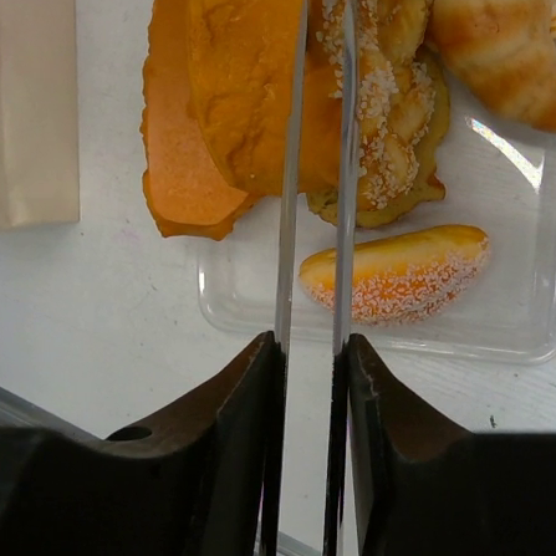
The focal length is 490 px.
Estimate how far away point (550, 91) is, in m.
0.22
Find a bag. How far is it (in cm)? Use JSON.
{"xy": [4, 36], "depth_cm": 31.9}
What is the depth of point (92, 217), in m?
0.40
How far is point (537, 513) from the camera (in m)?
0.03
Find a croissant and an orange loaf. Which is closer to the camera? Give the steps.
Croissant: at (490, 36), depth ≈ 20.9 cm
Orange loaf: at (189, 195), depth ≈ 29.6 cm
Depths: 20.9 < 29.6
Closer: croissant
